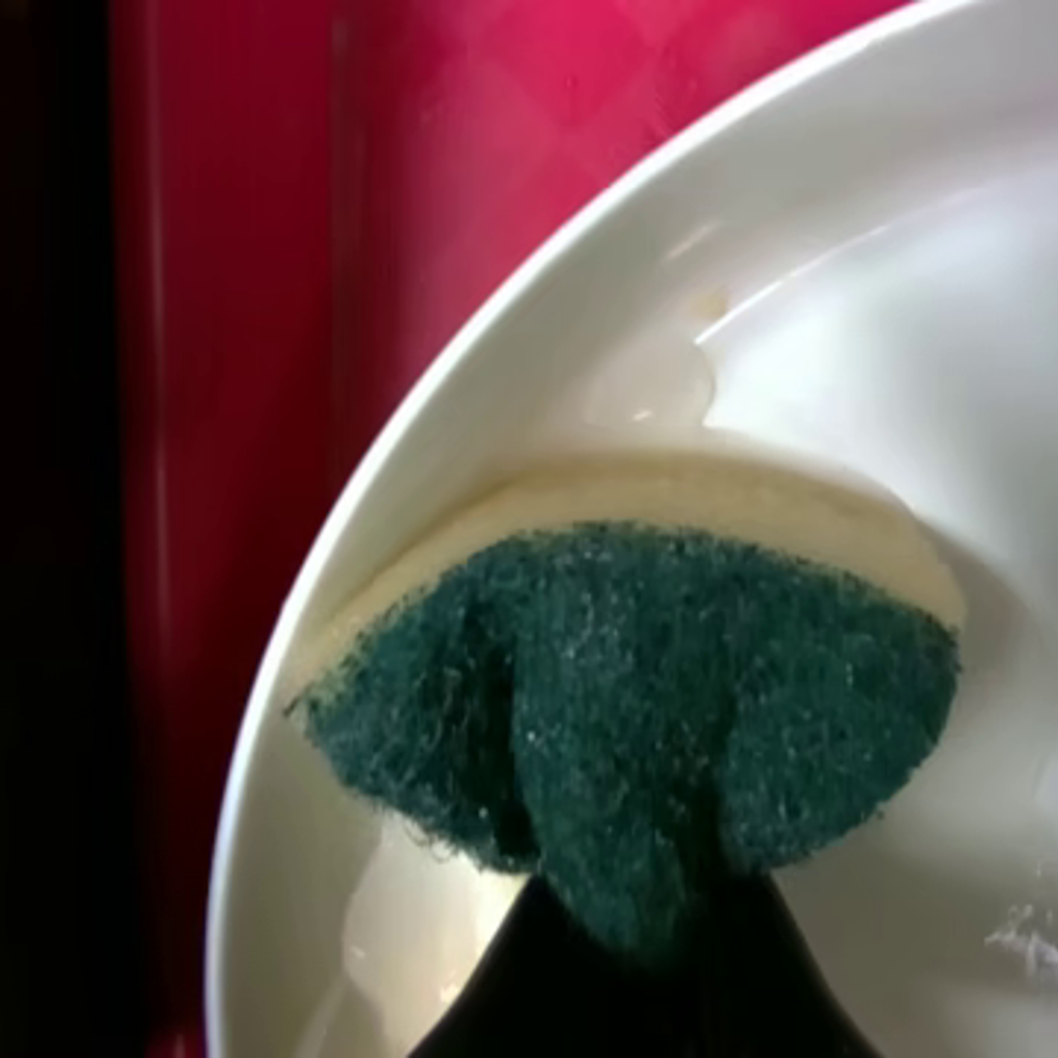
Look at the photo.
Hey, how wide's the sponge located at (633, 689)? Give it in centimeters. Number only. 5.1
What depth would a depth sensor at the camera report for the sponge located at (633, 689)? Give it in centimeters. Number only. 7.6
